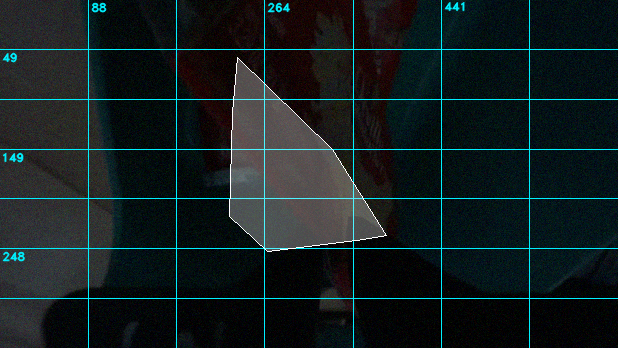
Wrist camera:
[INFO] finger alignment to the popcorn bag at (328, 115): 0 centimeters left, 4 centimeters up
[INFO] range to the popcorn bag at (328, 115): 10 centimeters
